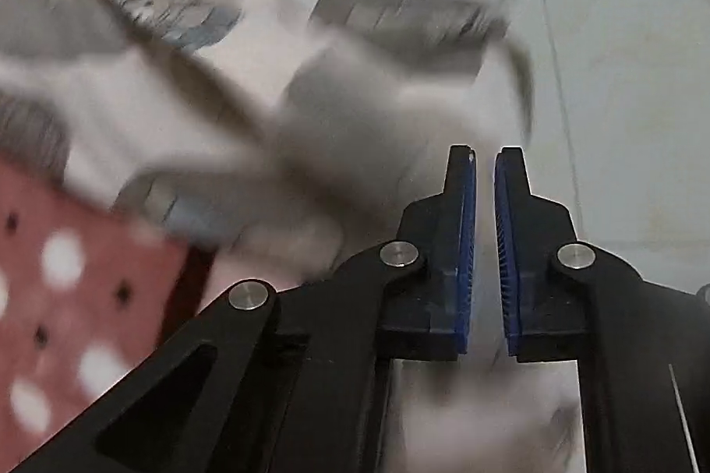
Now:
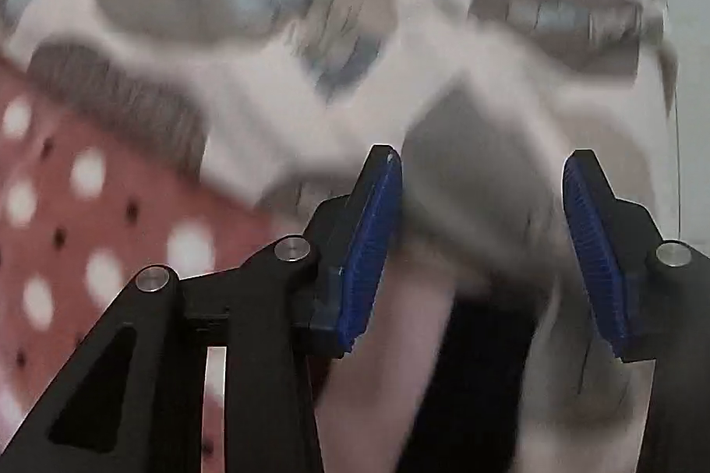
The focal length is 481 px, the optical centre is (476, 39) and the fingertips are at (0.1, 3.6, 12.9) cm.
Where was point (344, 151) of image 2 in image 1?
[189, 150]
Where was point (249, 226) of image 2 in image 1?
[112, 228]
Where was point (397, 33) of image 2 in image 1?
[242, 42]
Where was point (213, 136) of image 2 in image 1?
[75, 146]
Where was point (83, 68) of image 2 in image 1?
out of view
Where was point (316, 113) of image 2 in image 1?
[163, 116]
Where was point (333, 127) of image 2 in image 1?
[178, 128]
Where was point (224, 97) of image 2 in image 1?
[83, 108]
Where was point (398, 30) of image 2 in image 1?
[242, 39]
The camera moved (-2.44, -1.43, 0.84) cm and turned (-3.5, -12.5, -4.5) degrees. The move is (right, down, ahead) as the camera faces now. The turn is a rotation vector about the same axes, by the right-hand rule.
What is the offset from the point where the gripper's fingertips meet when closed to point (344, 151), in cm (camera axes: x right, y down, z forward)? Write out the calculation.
Same point in image 1: (189, 150)
Lens distortion: too large to triangulate
Depth ≈ 14.8 cm
Right of the camera ≈ -4.2 cm
Down from the camera ≈ 3.6 cm
From the fingertips = (right, down, depth) - fingertips = (-4.2, 3.6, 14.8) - (0.1, 3.6, 12.9) = (-4.3, 0.0, 1.9) cm
If I closed now, would that point be between the fingertips? no
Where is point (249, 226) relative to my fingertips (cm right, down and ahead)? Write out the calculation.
Same point in image 1: (112, 228)
Lens distortion: too large to triangulate
Depth ≈ 13.8 cm
Right of the camera ≈ -7.5 cm
Down from the camera ≈ 6.2 cm
From the fingertips = (right, down, depth) - fingertips = (-7.5, 6.2, 13.8) - (0.1, 3.6, 12.9) = (-7.6, 2.6, 0.9) cm
If I closed now, would that point be between the fingertips? no
